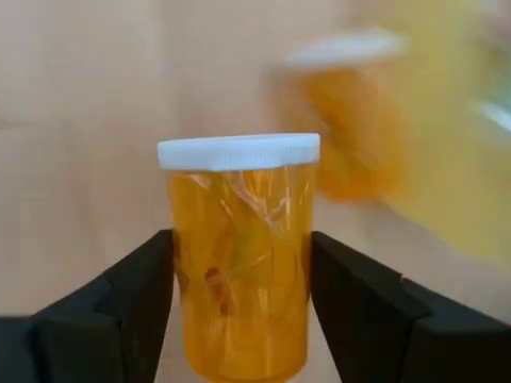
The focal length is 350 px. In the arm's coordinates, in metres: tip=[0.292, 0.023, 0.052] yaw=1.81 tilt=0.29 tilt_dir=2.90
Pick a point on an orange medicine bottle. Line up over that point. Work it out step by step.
Orange medicine bottle: pixel (240, 266)
Where the gripper would land: (240, 251)
Error right in the image ~ -0.005 m
Error up in the image ~ 0.001 m
Image right, in the arm's axes = (cos(yaw), sin(yaw)) = (cos(1.81), sin(1.81)) = (-0.237, 0.972)
Image up, in the arm's axes = (-sin(yaw), cos(yaw)) = (-0.972, -0.237)
Move = error right * image right + error up * image up = -0.005 * (-0.237, 0.972) + 0.001 * (-0.972, -0.237) = (0.000, -0.005) m
New position = tip + move = (0.292, 0.023) + (0.000, -0.005) = (0.292, 0.018) m
Length of the move = sqrt(0.000**2 + (-0.005)**2) = 0.005 m
Lined up before the move (within 0.02 m)? 0.005 < 0.02, so yes
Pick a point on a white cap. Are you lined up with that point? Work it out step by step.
White cap: pixel (240, 152)
Where the gripper would land: (240, 251)
Error right in the image ~ -0.006 m
Error up in the image ~ 0.031 m
Image right, in the arm's axes = (cos(yaw), sin(yaw)) = (cos(1.81), sin(1.81)) = (-0.237, 0.972)
Image up, in the arm's axes = (-sin(yaw), cos(yaw)) = (-0.972, -0.237)
Move = error right * image right + error up * image up = -0.006 * (-0.237, 0.972) + 0.031 * (-0.972, -0.237) = (-0.029, -0.013) m
New position = tip + move = (0.292, 0.023) + (-0.029, -0.013) = (0.263, 0.010) m
Length of the move = sqrt((-0.029)**2 + (-0.013)**2) = 0.032 m
Lined up (within 0.02 m)? 0.032 >= 0.02, so no
